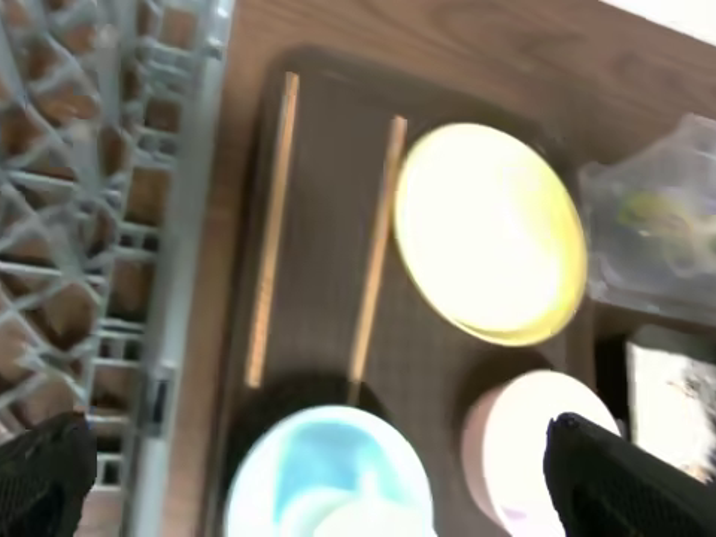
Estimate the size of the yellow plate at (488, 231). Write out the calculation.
True size: about 18.9 cm
Edge pixels: (437, 130), (541, 338)
Apparent size = sqrt((541 - 437)^2 + (338 - 130)^2) = 233 px
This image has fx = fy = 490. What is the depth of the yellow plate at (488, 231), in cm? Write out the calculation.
Depth = focal length * true size / apparent size = 490 * 18.9 / 233 = 39.7 cm
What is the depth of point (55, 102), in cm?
31.5
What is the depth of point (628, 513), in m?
0.072
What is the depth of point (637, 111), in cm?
53.7
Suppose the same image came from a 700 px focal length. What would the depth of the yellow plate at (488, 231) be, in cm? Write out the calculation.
Depth = focal length * true size / apparent size = 700 * 18.9 / 233 = 56.8 cm
